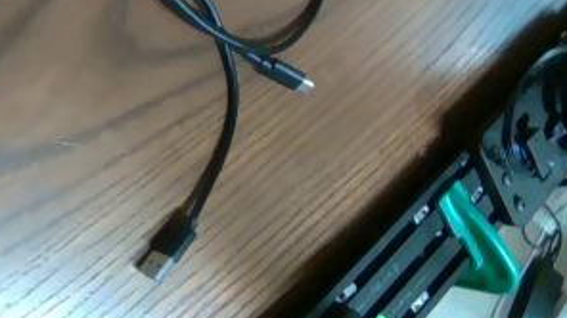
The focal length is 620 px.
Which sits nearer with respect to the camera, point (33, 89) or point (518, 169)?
point (33, 89)

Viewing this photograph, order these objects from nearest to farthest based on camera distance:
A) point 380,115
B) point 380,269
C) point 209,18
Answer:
point 209,18 → point 380,269 → point 380,115

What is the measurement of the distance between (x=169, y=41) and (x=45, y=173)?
9.1cm

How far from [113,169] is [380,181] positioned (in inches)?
6.77

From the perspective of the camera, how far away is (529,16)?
0.49 meters

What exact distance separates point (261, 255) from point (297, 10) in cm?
13.8

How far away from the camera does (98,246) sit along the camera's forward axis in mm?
279

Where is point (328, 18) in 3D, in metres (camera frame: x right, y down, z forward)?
(0.024, -0.082, 0.369)

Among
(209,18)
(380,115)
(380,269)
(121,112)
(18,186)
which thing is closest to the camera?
(18,186)

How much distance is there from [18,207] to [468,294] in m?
0.29

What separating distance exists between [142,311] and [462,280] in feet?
0.71

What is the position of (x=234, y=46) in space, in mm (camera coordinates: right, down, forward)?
(-26, -58, 322)

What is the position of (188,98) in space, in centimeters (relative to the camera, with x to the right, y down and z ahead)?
(-4.8, -3.0, 31.0)

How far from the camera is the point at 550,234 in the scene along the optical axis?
6.701 ft

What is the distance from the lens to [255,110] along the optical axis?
0.34 meters

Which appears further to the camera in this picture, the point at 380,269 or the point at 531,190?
the point at 531,190

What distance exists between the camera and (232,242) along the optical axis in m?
0.33

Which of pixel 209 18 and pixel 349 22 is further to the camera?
pixel 349 22

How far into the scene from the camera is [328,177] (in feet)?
1.20

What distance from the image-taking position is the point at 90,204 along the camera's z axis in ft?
0.91

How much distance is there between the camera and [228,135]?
1.061 ft

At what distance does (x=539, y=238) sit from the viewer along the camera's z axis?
6.627 ft

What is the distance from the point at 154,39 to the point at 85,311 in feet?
0.44
